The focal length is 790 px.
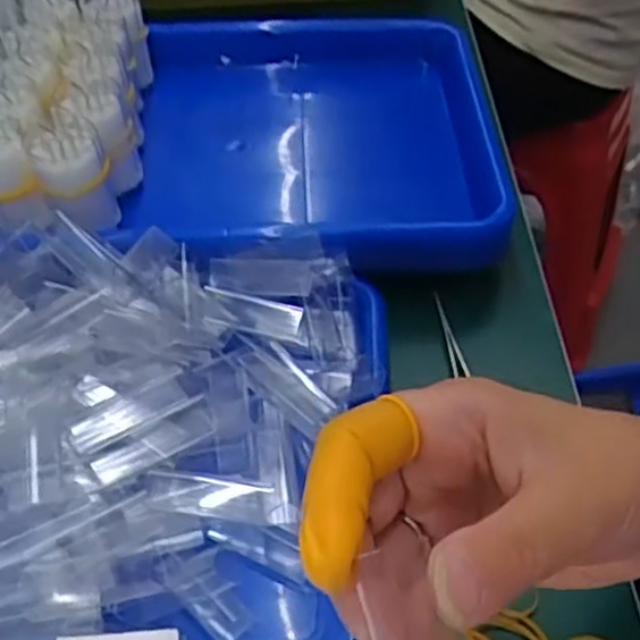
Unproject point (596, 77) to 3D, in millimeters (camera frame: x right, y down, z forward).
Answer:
(396, -342, 1144)

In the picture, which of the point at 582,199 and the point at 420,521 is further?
the point at 582,199

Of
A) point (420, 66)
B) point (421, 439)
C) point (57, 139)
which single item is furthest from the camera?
point (420, 66)

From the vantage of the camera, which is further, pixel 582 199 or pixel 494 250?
pixel 582 199

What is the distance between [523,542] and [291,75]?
1.737ft

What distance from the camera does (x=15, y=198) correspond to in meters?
0.471

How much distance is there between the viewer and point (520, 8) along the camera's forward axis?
1.122 metres

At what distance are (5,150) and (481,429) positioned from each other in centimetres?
35.0

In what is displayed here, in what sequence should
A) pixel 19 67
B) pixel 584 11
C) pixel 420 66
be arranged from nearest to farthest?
1. pixel 19 67
2. pixel 420 66
3. pixel 584 11

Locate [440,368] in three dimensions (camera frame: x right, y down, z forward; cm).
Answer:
(7.6, 3.1, 48.5)

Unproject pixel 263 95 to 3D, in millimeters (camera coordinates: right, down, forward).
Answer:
(-43, -174, 646)

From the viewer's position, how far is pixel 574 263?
136.1cm

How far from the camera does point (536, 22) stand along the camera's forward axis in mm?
1097

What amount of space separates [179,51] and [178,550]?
0.437 metres

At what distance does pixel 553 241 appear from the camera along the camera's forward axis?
133.5 cm

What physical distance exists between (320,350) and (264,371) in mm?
39

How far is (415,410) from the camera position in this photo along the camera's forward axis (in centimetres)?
21.7

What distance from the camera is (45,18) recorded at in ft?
1.864

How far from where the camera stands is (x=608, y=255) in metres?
1.423

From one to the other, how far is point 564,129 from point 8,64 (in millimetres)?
875

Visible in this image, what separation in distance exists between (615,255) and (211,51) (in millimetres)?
1001

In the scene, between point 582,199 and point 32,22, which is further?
point 582,199

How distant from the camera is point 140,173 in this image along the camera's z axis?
1.737ft
